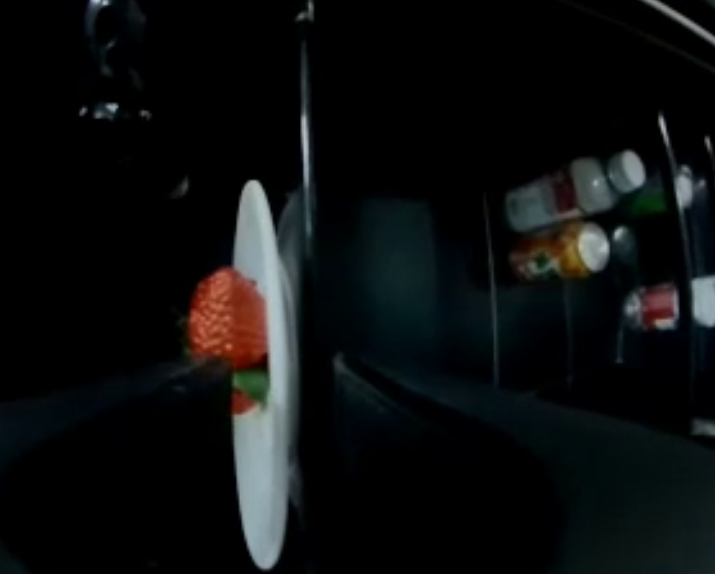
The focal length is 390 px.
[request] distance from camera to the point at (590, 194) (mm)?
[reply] 400
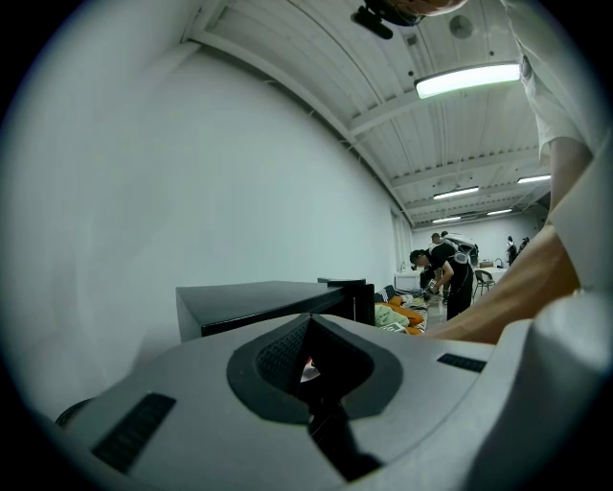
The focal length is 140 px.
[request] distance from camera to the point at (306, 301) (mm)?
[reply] 238
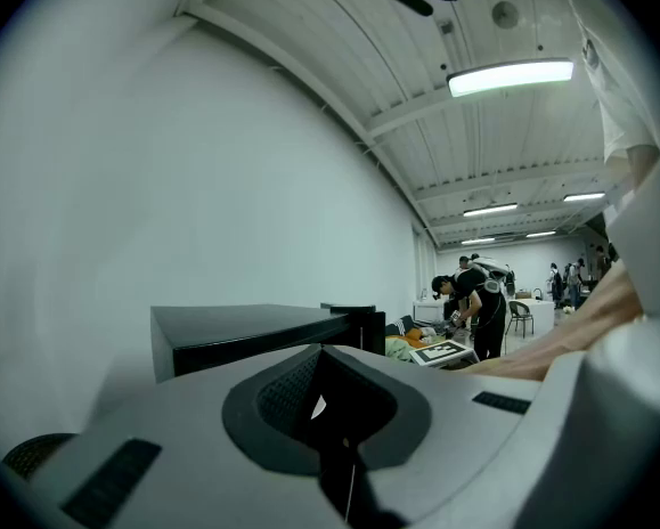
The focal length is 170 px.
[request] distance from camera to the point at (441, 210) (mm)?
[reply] 3417
